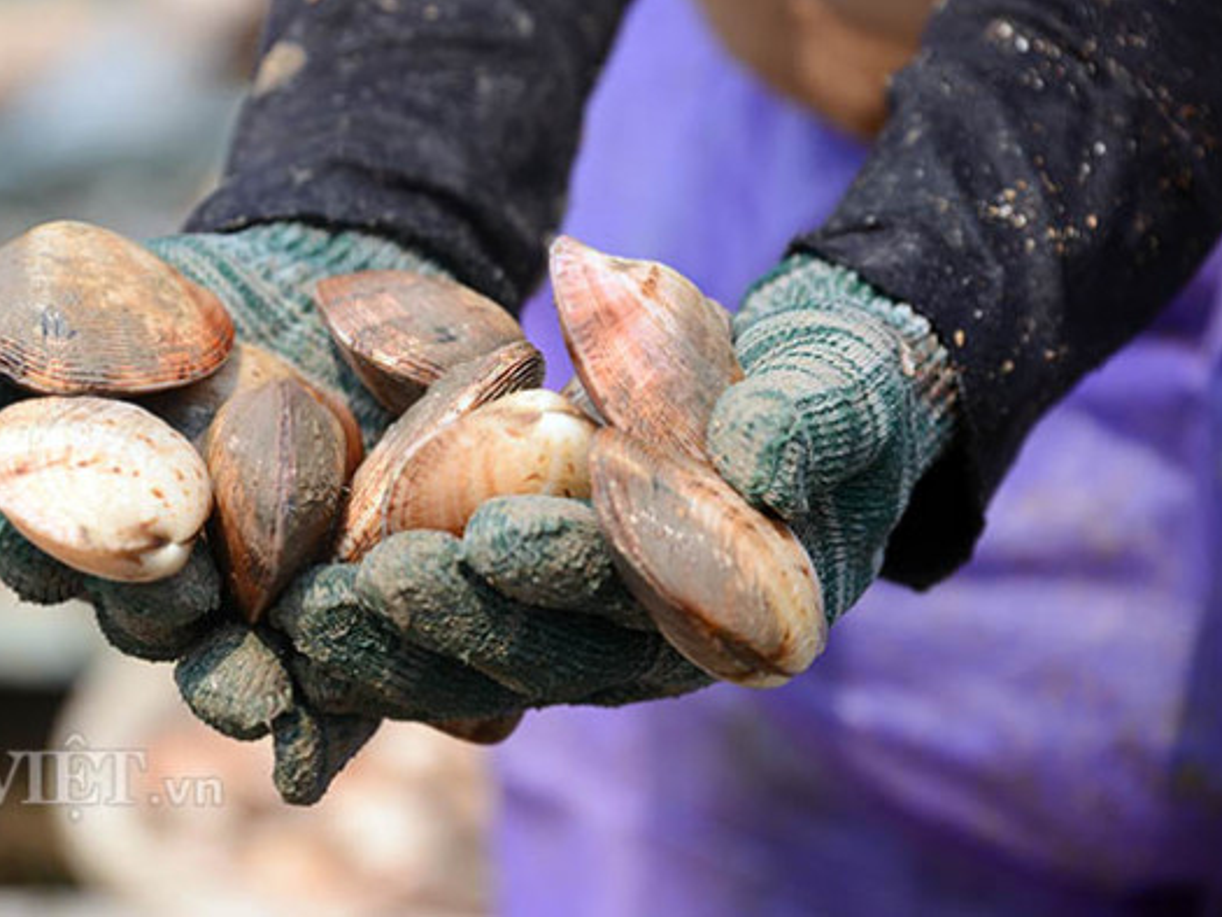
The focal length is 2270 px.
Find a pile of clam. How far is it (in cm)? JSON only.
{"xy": [301, 452], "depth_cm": 52.5}
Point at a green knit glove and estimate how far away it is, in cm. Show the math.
Position in the image: (187, 596)
Opposite edges: (187, 238), (196, 713)
Span in pixels = √((196 - 187)² + (713 - 238)²) = 475 px
Physical span ≈ 11.0 cm
Distance = focal length × physical span / span in pixels = 2270 × 11.0 / 475 = 52.6 cm
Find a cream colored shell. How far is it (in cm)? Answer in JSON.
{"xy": [96, 485], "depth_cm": 50.5}
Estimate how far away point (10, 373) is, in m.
0.528
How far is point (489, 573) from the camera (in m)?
0.485
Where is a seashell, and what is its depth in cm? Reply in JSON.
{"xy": [87, 315], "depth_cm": 54.3}
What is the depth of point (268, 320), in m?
0.599
